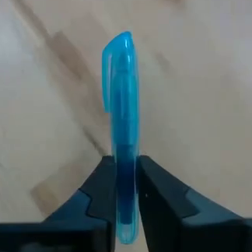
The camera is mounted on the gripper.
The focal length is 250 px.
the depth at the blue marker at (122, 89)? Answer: 11.1 cm
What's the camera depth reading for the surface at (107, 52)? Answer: 13.7 cm
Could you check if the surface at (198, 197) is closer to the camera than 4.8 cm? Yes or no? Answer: no
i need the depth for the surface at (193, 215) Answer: 6.2 cm
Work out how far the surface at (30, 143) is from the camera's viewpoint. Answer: 13.4 cm
